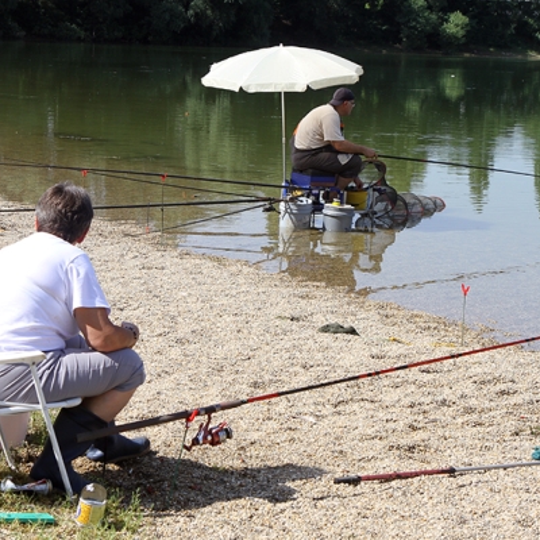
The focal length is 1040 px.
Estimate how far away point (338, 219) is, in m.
11.398
